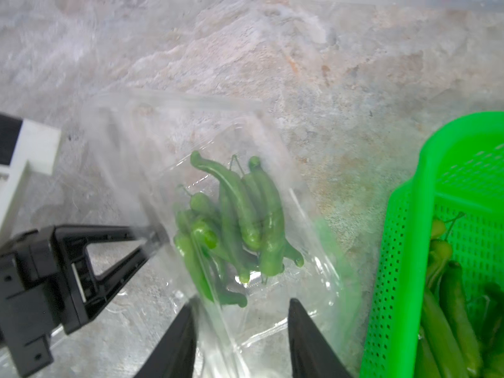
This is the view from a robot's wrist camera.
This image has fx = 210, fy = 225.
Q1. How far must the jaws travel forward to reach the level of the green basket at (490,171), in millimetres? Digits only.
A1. 130

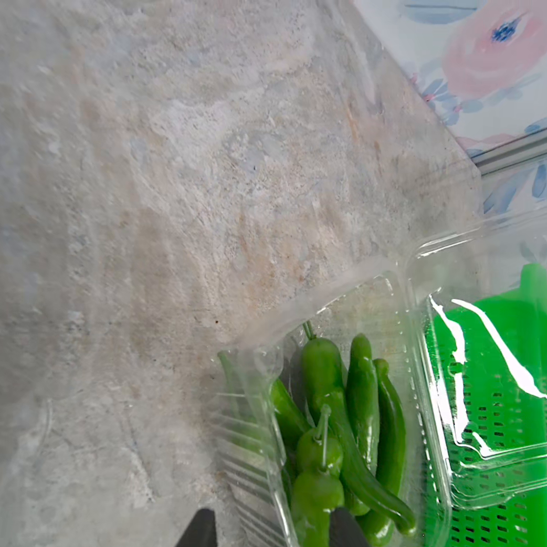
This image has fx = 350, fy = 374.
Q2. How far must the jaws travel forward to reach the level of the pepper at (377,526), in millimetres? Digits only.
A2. 51

